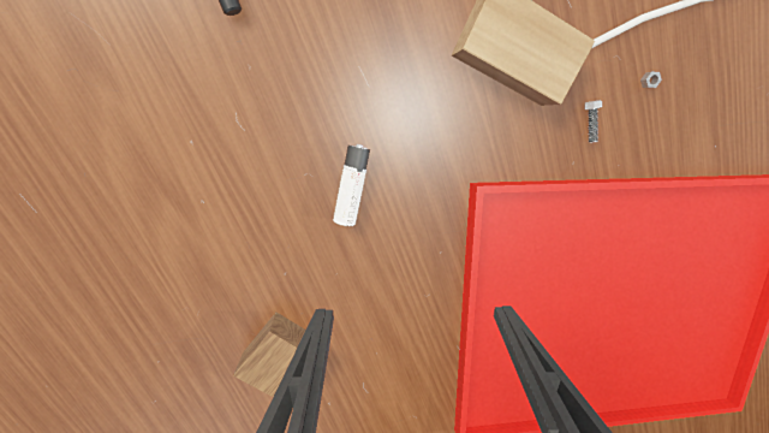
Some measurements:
<question>Sideways distance, fingertips to the bolt at pixel column 592, row 119?
(A) 13.2 centimeters to the right (B) 13.2 centimeters to the left</question>
<answer>(A)</answer>
<question>Which way is the block at pixel column 269, row 354 from the gripper, left or right?
(A) left (B) right</question>
<answer>(A)</answer>
<question>sideways and vertical correction to aim the gripper at the nut at pixel column 654, row 79?
(A) 17.4 centimeters to the right; 5.3 centimeters down (B) 17.4 centimeters to the right; 5.3 centimeters up (C) 17.4 centimeters to the left; 5.3 centimeters up (D) 17.4 centimeters to the left; 5.3 centimeters down</question>
<answer>(B)</answer>
<question>Is the pointing axis of your fingers within 5 centimeters of the battery at pixel column 351, row 184?
(A) No (B) Yes</question>
<answer>(B)</answer>
<question>To center the block at pixel column 523, row 48 on the gripper's axis, what sideways and vertical motion is required?
(A) 7.2 centimeters to the left; 7.2 centimeters down (B) 7.2 centimeters to the left; 7.2 centimeters up (C) 7.2 centimeters to the right; 7.2 centimeters up (D) 7.2 centimeters to the right; 7.2 centimeters down</question>
<answer>(C)</answer>
